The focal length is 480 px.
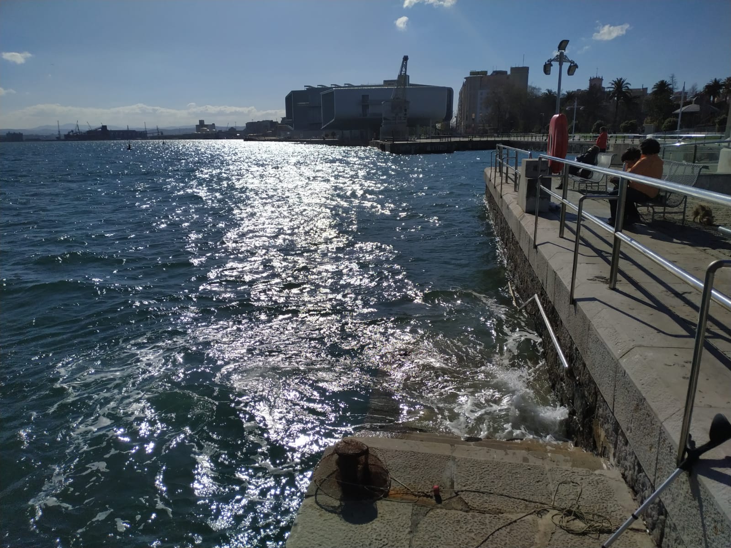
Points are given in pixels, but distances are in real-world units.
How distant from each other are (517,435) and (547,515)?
1626mm

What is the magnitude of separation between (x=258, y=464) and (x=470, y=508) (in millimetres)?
2229

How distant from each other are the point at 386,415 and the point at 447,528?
2.28m

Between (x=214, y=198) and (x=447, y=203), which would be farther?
(x=214, y=198)

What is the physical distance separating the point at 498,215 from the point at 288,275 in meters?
6.12

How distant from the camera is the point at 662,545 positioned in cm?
236

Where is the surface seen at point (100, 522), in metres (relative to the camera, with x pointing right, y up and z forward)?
(-2.11, -1.98, 3.84)

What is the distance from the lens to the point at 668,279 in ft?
14.5

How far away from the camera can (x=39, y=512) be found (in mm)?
3971

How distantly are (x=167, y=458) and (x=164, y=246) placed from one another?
1007cm

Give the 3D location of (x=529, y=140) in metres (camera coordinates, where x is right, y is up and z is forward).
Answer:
(22.26, 18.05, 65.38)

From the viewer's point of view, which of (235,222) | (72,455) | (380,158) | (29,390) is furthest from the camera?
(380,158)

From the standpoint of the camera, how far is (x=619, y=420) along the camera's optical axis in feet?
9.85

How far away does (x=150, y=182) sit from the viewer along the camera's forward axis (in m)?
36.2

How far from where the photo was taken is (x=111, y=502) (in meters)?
4.03

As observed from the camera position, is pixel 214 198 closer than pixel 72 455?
No

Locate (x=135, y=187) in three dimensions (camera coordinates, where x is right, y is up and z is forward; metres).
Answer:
(-15.42, 5.84, 32.34)

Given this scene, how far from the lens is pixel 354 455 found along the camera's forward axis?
295cm

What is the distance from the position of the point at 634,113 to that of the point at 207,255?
79.9 meters

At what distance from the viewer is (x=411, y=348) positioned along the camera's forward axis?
640 centimetres

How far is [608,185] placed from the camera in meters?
10.3

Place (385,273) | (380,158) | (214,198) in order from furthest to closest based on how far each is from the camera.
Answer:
(380,158)
(214,198)
(385,273)

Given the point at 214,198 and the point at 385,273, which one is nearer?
the point at 385,273
